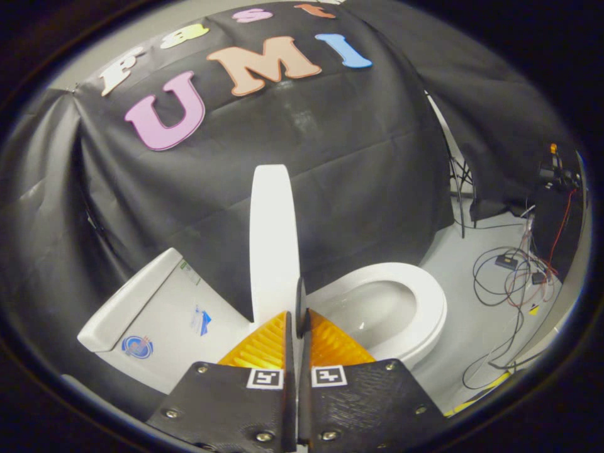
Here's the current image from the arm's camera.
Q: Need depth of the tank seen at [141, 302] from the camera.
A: 21.5 centimeters.
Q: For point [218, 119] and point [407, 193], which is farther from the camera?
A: Point [407, 193].
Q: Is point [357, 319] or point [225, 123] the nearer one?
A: Point [357, 319].
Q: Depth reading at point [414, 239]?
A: 83.2 centimeters.
